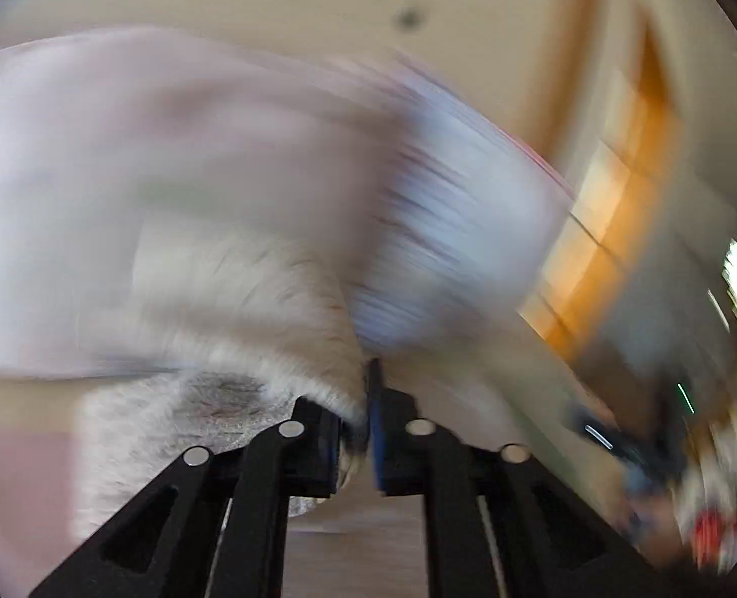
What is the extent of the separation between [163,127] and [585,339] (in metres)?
2.027

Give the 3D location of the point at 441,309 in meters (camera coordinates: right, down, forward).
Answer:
(0.107, 0.015, 0.446)

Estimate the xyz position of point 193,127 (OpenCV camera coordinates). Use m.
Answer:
(-0.128, -0.127, 0.177)

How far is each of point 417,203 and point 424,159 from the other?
0.056 meters

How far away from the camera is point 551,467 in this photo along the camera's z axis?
1.148ft

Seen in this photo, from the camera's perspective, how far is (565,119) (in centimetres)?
50.8

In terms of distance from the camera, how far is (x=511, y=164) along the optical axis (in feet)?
1.310

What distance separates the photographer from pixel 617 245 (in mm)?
1325

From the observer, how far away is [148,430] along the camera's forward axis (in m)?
0.209

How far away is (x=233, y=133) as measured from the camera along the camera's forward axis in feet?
0.642

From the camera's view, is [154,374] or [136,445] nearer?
[136,445]

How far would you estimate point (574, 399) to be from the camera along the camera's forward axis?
517 mm

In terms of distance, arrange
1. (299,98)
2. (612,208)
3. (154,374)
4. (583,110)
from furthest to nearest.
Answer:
(612,208)
(583,110)
(154,374)
(299,98)

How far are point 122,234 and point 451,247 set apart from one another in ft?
1.224

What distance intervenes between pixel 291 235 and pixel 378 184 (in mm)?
110

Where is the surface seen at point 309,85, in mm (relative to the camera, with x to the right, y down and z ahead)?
(-49, -184, 218)

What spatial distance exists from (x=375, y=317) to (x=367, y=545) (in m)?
0.292

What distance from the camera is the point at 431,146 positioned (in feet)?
1.122

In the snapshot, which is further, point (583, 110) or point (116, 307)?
point (583, 110)

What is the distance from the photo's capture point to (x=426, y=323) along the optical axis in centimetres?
45.1

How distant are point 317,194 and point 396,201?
0.386 ft

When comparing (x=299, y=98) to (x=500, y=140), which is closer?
(x=299, y=98)

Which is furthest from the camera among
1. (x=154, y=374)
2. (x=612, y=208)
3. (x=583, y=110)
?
(x=612, y=208)
